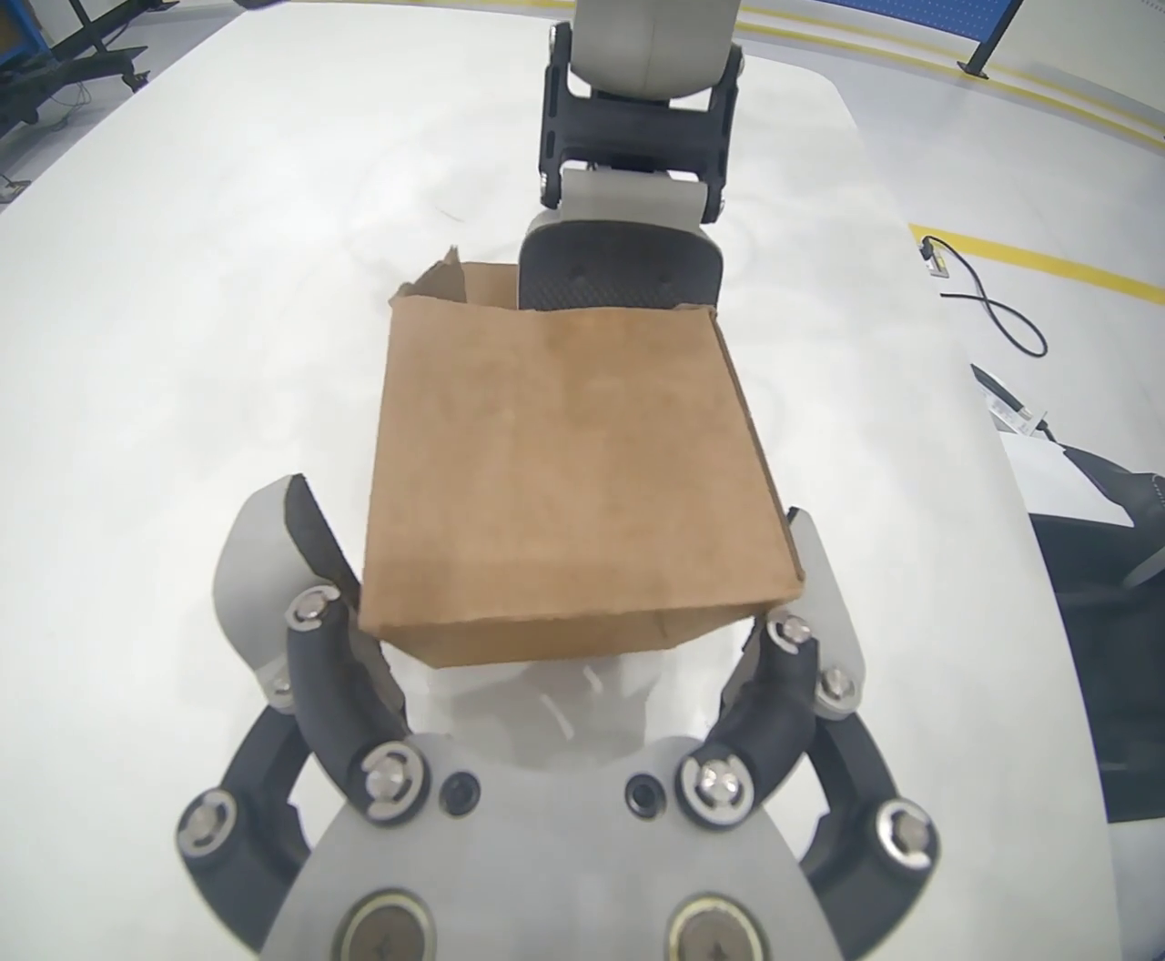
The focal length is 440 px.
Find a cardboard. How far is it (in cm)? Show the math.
Position in the image: (572, 485)
Edge pixels: (376, 451), (775, 494)
Apparent span = √((775 − 376)² + (494 − 451)²) = 401 px
Actual span ≈ 8.5 cm
Depth = focal length × actual span ÷ apparent span = 440 × 8.5 ÷ 401 = 9.3 cm
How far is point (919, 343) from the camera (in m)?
0.237
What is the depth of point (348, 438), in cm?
18.1
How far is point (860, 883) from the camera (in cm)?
5.4
